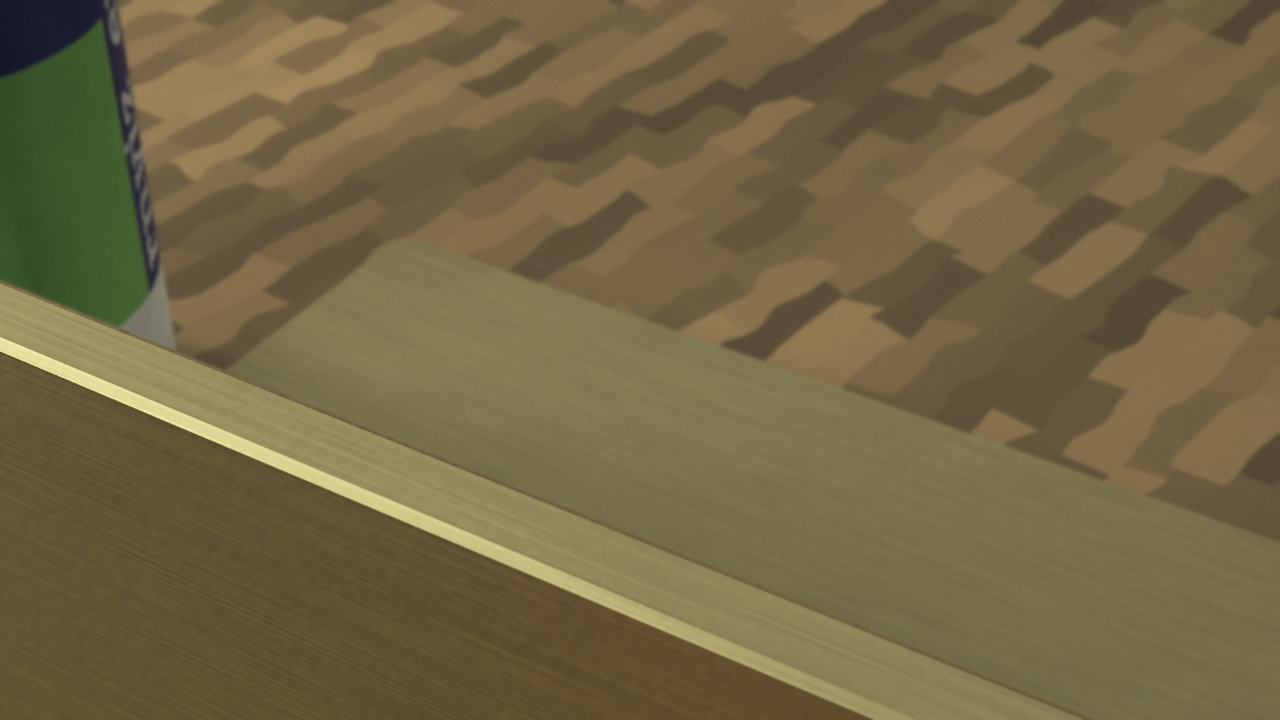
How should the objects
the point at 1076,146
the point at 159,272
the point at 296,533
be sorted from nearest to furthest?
the point at 296,533
the point at 159,272
the point at 1076,146

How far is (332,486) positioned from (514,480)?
0.324 m

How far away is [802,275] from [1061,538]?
0.137m

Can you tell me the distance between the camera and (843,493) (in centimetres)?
53.7

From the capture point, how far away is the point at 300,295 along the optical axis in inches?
24.80

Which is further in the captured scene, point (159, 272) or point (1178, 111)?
point (1178, 111)

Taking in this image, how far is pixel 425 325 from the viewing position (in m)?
0.596

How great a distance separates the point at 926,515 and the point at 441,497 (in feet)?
1.071

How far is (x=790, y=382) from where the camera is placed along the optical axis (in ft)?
1.879

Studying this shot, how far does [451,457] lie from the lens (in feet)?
1.807

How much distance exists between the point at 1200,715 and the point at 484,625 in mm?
290

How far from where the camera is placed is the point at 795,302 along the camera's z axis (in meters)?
0.622

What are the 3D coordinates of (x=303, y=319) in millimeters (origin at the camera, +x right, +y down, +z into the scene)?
(-87, -11, 599)

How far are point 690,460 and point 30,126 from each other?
169 millimetres

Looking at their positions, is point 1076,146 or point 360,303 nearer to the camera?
point 360,303

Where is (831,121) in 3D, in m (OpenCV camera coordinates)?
(0.058, -0.072, 0.701)

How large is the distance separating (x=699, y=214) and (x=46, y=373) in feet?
1.417

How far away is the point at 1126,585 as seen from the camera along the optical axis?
509mm

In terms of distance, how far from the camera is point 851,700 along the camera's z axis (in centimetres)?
19.4

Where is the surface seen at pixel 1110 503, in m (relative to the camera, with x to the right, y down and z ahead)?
(0.109, 0.033, 0.532)

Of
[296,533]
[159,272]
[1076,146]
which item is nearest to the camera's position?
[296,533]

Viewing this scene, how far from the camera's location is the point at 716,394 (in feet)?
1.868
